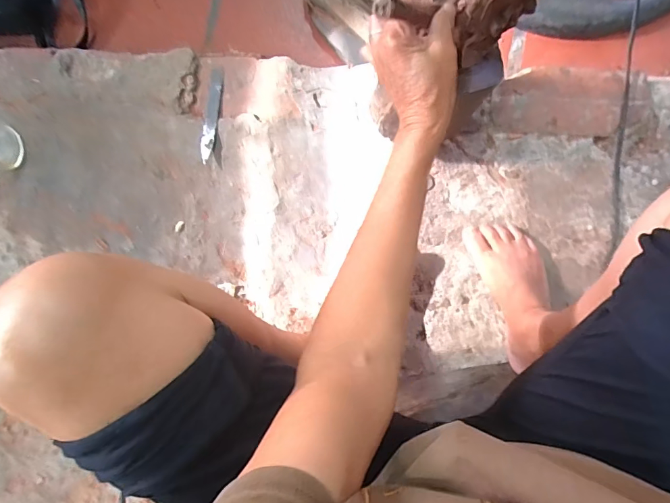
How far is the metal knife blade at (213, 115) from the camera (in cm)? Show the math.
Edge pixels: (219, 66), (205, 164)
True size ≈ 14.9 cm
Size in the image = √((219 - 205)² + (164 - 66)²) = 99 px
Focal length ≈ 420 px
Depth = focal length · true size / size in the image = 420 · 14.9 / 99 = 63.2 cm
